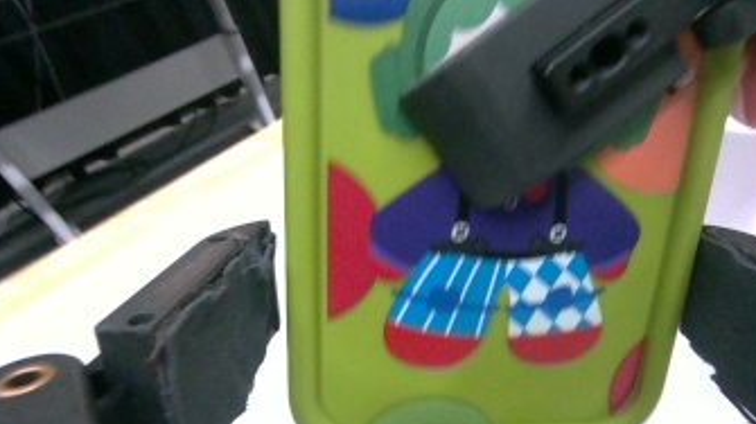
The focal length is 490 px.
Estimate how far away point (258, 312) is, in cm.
8.5
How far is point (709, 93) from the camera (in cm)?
7.7
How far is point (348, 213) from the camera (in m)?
0.07
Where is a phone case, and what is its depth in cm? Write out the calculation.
Location: (484, 321)
Endpoints: (287, 210), (702, 210)
Size in pixels = 702 - 287 = 415 px
Physical size: about 7.2 cm
Depth = focal length * physical size / size in pixels = 490 * 7.2 / 415 = 8.5 cm
